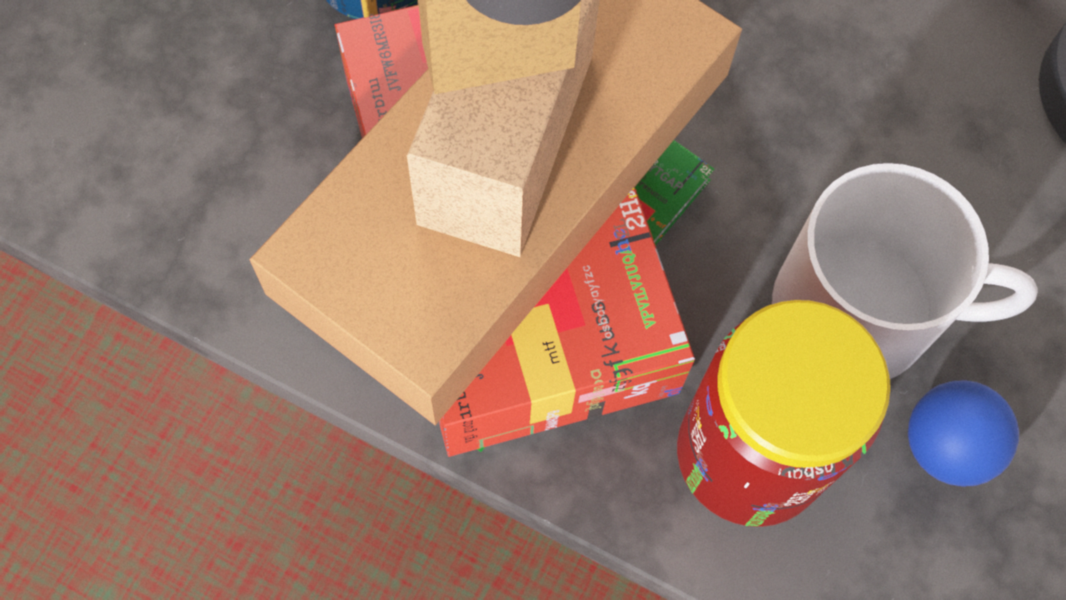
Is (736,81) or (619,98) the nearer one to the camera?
(619,98)

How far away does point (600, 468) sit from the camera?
676 mm

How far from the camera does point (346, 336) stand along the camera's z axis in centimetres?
57.9

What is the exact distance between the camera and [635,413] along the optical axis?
68.8cm

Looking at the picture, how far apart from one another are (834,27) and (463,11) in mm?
363

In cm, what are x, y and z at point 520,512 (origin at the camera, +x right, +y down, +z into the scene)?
(-0.6, 11.1, 67.0)

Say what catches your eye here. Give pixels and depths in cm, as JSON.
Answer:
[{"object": "mug", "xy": [898, 260], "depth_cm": 71.9}, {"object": "box", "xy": [460, 288], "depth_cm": 58.3}]

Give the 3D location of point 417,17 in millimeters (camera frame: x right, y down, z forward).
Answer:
(-62, -151, 687)

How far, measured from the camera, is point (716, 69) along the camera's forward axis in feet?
2.119

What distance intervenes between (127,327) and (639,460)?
3.602ft

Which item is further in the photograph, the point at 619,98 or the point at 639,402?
the point at 639,402

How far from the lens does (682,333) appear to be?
2.054 ft

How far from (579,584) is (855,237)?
0.885 m

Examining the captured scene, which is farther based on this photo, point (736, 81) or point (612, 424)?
point (736, 81)

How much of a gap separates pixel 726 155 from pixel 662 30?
0.427 ft

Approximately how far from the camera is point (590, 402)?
64.3cm

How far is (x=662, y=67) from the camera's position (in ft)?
2.057

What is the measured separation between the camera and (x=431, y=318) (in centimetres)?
57.7
